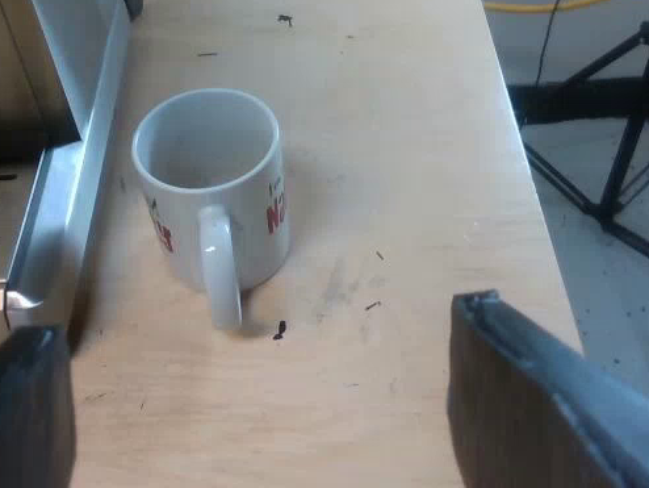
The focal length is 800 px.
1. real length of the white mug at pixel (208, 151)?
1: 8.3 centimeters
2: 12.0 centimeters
2
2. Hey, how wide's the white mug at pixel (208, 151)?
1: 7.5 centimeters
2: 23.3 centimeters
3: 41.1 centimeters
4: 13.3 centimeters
1
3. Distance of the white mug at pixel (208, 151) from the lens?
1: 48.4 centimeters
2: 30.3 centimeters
1
